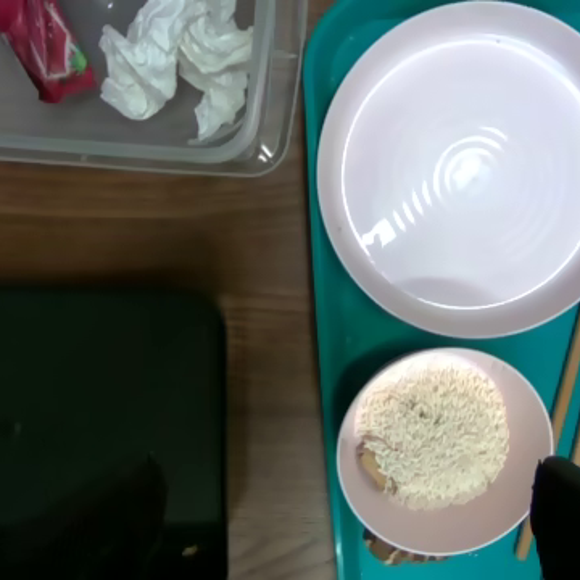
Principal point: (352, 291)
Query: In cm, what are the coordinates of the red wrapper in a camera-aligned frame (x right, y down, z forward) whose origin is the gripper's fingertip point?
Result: (-15.4, -16.4, 16.2)
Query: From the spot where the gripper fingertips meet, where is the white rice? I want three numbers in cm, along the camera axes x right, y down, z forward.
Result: (5.0, 3.9, 21.7)
